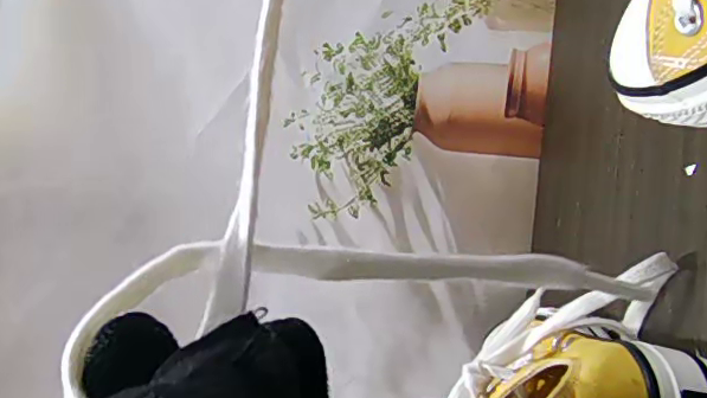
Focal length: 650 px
The spot at column 103, row 273 or the spot at column 642, row 308: which one is farther away from the camera? That's the spot at column 103, row 273.
The spot at column 428, row 223 or the spot at column 599, row 383: which one is farther away from the camera? That's the spot at column 428, row 223.
Is the camera more than 9.8 inches away from the spot at column 191, row 33? True or false? true
